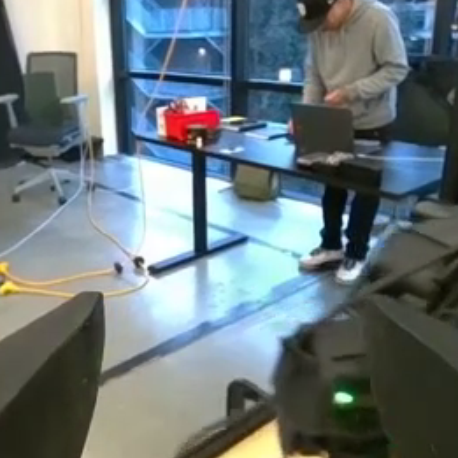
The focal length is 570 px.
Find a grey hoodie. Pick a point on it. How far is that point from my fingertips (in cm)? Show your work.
Where the fingertips would meet: pixel (231, 317), depth ≈ 11.0 cm
Grey hoodie: pixel (355, 55), depth ≈ 258.4 cm
Forward = object depth − fingertip depth = 258.4 − 11.0 = 247.4 cm
Right of the fingertips ≈ 79.4 cm
Down from the fingertips ≈ -76.2 cm
Straight-line distance = √(forward² + right² + down²) = √(247.4² + 79.4² + (-76.2)²) = 270.8 cm
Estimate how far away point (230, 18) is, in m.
4.588
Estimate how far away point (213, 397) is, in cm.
221.0
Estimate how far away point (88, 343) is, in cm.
9.2
